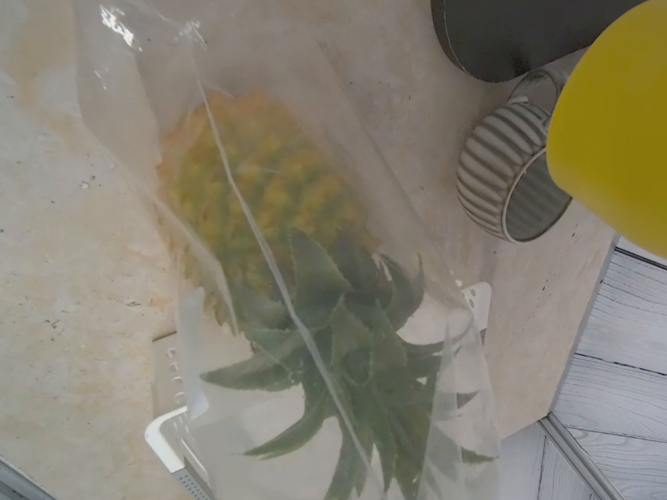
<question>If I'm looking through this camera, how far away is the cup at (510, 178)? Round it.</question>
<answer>0.35 metres</answer>
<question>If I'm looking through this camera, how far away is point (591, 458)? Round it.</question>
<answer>0.75 metres</answer>
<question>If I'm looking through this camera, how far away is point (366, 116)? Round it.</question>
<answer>0.36 metres</answer>
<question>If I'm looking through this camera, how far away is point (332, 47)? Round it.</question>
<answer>0.32 metres</answer>
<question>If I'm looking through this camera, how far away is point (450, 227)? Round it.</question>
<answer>0.45 metres</answer>
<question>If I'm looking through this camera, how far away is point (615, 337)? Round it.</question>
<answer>0.63 metres</answer>
